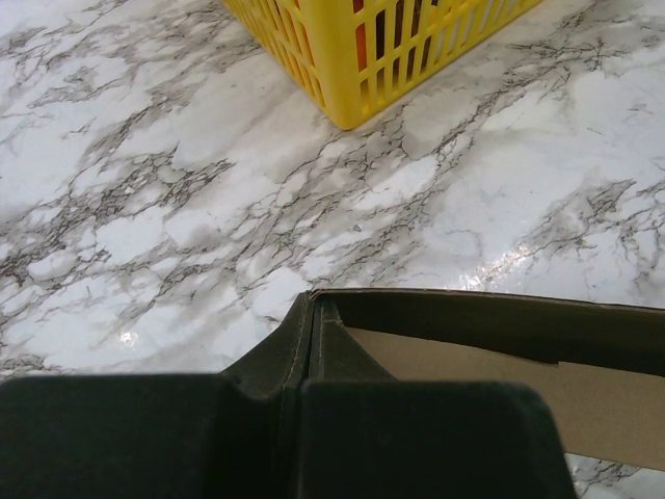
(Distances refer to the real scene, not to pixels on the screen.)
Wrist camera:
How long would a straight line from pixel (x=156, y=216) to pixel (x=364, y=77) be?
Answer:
I get 0.195 m.
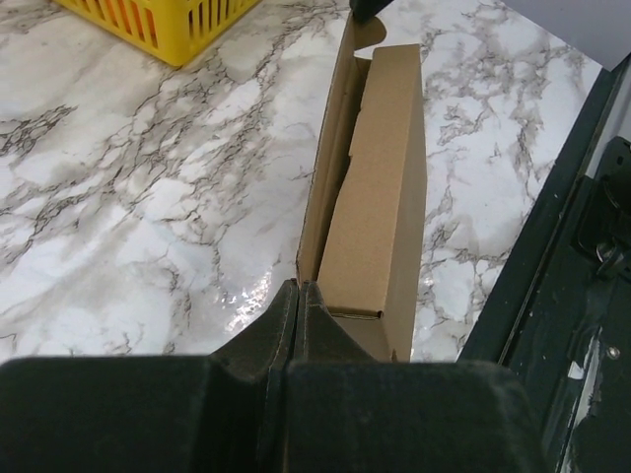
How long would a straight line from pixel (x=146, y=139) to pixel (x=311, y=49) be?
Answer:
I get 0.210 m.
